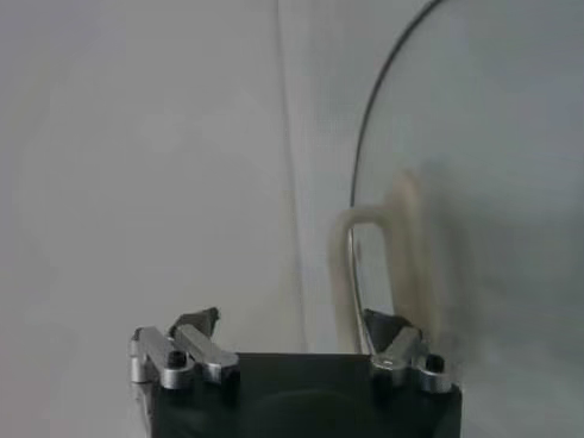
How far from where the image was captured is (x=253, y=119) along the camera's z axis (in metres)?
0.56

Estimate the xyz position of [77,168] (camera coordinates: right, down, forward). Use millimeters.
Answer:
(-281, -66, 503)

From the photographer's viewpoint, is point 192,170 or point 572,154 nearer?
point 572,154

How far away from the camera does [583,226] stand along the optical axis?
158mm

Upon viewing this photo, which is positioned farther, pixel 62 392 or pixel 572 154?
pixel 62 392

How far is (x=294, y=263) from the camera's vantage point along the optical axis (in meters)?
0.57

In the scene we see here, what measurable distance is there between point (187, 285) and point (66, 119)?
26.9 cm

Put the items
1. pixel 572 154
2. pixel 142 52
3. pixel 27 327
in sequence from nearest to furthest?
pixel 572 154
pixel 27 327
pixel 142 52

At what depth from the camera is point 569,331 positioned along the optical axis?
0.17 meters

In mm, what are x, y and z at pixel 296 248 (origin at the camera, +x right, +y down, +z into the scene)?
(6, 42, 569)

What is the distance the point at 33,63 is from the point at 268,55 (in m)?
0.31

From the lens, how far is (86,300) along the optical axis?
50.3 centimetres

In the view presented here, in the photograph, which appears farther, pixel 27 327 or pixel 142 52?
pixel 142 52

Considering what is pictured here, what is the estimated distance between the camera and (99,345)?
50.6cm

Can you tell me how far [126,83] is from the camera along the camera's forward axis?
0.52 metres

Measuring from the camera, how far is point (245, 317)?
1.825ft

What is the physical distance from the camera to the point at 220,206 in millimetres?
549

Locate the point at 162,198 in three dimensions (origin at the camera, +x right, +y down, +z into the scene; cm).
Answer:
(-17.7, -2.8, 53.0)

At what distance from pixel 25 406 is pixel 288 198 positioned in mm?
439

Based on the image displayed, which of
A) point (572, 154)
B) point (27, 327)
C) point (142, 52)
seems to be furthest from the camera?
point (142, 52)

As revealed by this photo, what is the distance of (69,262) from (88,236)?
41 millimetres

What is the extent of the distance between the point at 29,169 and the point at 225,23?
13.02 inches

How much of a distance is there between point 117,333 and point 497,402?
18.04 inches
